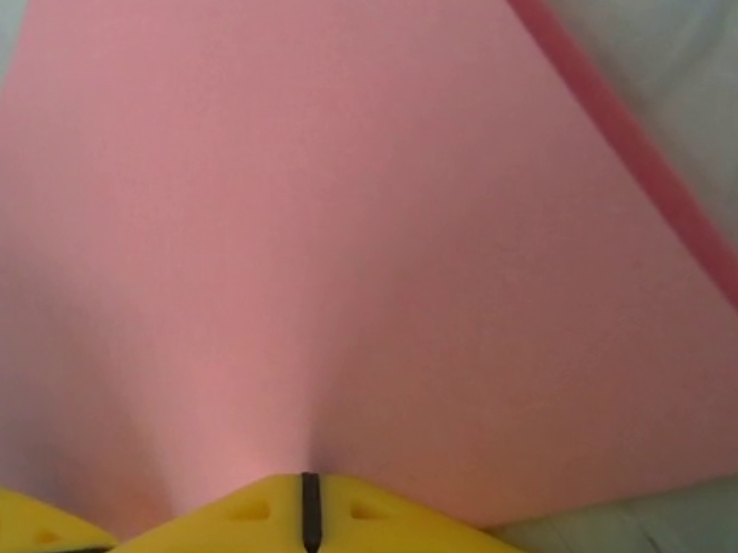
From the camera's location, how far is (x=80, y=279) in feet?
0.394

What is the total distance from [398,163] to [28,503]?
10.2cm

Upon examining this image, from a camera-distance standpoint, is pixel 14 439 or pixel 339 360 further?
pixel 14 439

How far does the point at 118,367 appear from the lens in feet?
0.397

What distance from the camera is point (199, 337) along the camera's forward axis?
0.100 m

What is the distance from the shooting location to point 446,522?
0.252 ft

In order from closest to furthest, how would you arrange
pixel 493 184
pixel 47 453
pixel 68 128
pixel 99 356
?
pixel 493 184, pixel 68 128, pixel 99 356, pixel 47 453

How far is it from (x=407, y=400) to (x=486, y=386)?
1.1cm

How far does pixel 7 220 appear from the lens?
132mm

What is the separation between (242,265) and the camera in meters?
0.087

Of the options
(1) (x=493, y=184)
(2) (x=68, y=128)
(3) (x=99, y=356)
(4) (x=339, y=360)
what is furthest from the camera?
(3) (x=99, y=356)

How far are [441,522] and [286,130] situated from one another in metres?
0.047

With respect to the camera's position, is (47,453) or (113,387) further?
(47,453)

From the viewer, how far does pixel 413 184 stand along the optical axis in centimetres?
6.6

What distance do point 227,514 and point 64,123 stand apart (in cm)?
6.7

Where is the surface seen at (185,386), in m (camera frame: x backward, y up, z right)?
(-0.107, -0.018, -0.029)

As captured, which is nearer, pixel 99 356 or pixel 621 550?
pixel 621 550

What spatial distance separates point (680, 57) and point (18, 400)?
164 mm

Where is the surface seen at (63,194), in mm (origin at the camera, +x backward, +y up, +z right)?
(-113, 14, -53)

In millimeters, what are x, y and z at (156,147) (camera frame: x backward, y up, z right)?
(-91, 18, -29)

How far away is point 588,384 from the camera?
2.48 inches

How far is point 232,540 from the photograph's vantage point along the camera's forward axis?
0.235 feet
